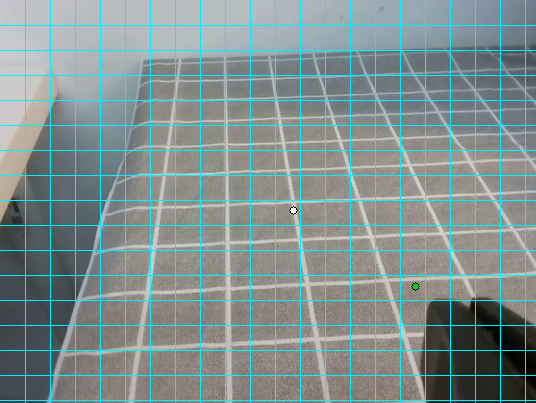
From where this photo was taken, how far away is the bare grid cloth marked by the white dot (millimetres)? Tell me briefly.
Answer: About 371 mm from the camera.
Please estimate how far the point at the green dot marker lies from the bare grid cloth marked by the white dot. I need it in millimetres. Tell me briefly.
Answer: 102 mm
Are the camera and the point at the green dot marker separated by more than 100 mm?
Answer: yes
